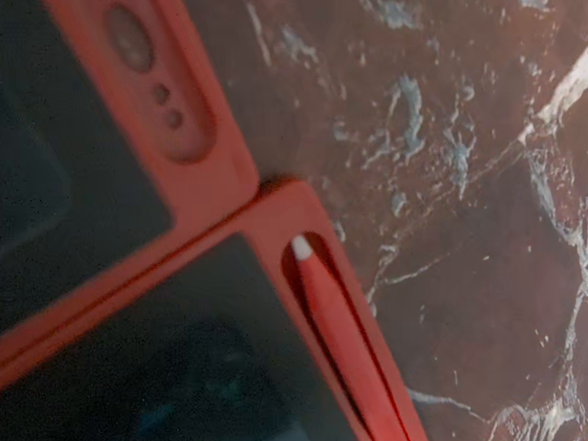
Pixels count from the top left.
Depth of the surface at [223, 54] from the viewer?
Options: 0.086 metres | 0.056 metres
0.086 metres

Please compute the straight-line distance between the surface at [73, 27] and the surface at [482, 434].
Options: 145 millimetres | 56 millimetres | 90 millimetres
145 millimetres

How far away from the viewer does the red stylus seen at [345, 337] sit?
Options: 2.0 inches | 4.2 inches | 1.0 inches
4.2 inches

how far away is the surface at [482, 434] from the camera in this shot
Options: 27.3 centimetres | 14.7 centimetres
14.7 centimetres

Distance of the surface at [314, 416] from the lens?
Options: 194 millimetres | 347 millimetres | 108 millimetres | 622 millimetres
108 millimetres

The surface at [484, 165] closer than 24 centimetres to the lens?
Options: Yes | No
Yes

